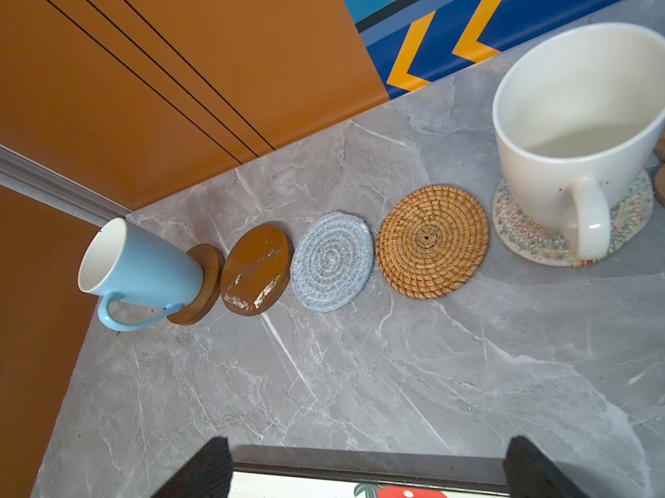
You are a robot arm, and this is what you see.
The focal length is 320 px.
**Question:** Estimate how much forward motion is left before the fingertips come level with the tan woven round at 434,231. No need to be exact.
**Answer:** 22 cm

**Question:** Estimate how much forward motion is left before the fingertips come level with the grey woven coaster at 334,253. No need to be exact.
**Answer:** 25 cm

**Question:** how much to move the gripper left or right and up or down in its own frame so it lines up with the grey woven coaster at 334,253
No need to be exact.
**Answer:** left by 4 cm, down by 5 cm

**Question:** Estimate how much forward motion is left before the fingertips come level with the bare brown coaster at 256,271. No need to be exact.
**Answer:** 28 cm

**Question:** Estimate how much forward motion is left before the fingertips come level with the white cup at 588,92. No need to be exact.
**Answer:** 16 cm

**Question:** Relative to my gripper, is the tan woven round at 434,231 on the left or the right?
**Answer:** right

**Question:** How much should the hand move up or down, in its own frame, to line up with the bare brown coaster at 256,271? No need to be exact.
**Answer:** down by 8 cm

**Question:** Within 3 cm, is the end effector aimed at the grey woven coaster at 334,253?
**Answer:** no

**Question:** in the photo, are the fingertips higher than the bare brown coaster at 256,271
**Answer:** no

